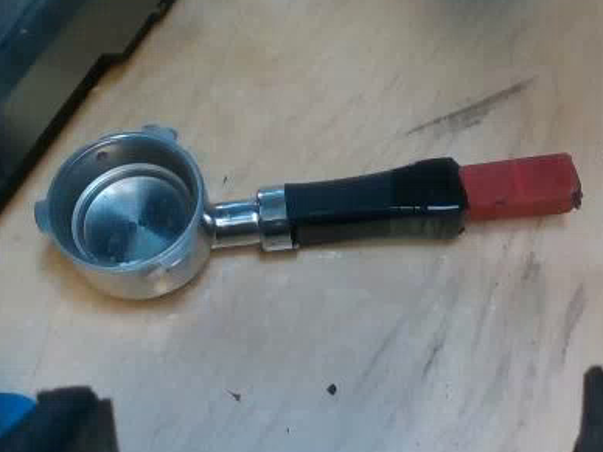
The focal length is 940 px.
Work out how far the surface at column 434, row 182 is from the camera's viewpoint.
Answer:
14.7 inches.
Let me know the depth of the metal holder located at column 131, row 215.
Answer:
14.7 inches.
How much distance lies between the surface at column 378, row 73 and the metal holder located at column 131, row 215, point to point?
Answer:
5.3 inches.
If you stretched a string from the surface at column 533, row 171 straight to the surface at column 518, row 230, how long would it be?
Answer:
1.1 inches.
